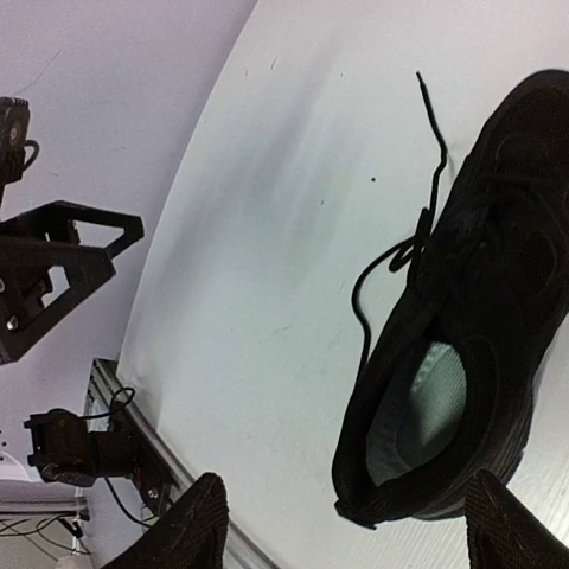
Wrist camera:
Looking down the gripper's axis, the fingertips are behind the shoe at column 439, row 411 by 7.3 cm.
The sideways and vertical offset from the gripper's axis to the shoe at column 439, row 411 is 4.1 cm right and 4.5 cm down.
